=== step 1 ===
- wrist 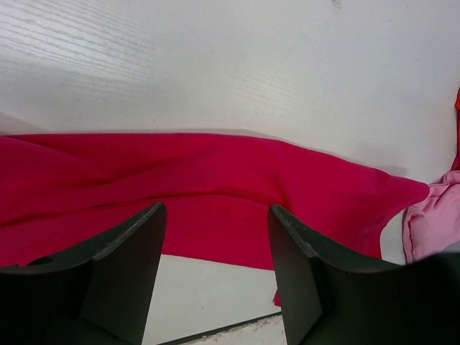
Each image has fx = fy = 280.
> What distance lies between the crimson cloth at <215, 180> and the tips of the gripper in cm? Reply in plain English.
Around 15.0 centimetres to the crimson cloth at <215, 180>.
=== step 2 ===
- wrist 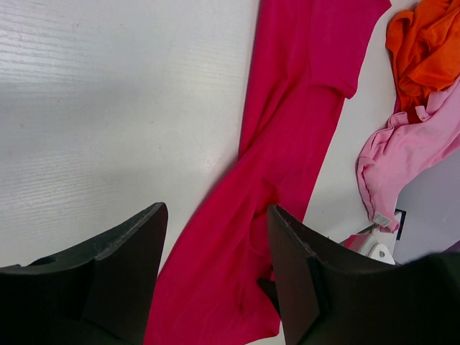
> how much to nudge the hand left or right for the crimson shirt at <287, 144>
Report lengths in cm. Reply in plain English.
Something like 8.9 centimetres to the right.
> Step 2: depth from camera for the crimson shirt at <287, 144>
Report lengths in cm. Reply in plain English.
The depth is 39.2 centimetres.
